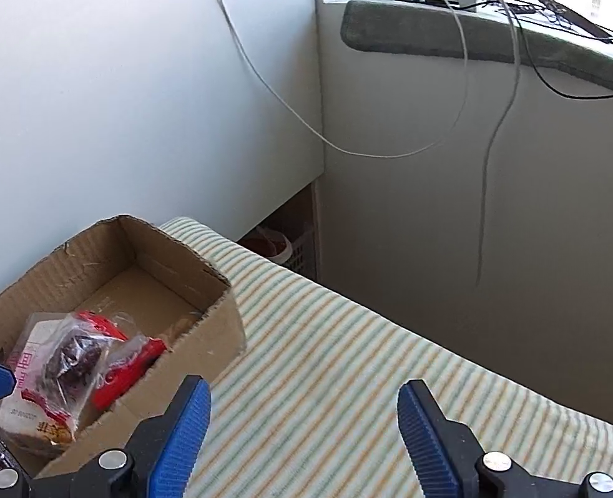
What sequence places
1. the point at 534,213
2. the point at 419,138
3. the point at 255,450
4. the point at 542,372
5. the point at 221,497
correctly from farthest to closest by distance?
the point at 542,372 > the point at 419,138 > the point at 534,213 > the point at 255,450 > the point at 221,497

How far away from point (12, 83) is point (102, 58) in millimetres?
93

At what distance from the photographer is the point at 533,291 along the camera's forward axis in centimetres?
52.9

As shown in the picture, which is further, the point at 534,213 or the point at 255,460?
the point at 534,213

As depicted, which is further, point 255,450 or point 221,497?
point 255,450

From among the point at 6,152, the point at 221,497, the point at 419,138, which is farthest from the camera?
the point at 419,138

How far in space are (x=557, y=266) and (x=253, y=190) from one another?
0.47 metres

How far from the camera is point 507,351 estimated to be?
0.62 m

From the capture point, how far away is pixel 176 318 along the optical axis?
0.29m

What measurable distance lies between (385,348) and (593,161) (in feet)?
1.24

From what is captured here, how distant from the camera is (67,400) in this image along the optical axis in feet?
0.60

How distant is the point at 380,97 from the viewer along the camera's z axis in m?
0.54

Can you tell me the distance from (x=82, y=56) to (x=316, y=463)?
1.261ft

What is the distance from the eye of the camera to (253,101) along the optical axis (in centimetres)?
49.1

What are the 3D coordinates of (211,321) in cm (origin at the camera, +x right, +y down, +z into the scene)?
(-5.7, 4.3, 22.3)

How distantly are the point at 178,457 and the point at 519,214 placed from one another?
540mm

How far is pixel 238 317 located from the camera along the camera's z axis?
250mm

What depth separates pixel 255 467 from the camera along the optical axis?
0.20 metres

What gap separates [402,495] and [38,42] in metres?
0.44

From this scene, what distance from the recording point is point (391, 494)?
0.608 ft

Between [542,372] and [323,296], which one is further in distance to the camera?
[542,372]

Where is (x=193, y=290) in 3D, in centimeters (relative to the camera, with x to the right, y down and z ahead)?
(-8.9, 3.2, 29.2)

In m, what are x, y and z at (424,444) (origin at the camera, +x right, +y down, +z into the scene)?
(0.030, 0.048, 0.083)
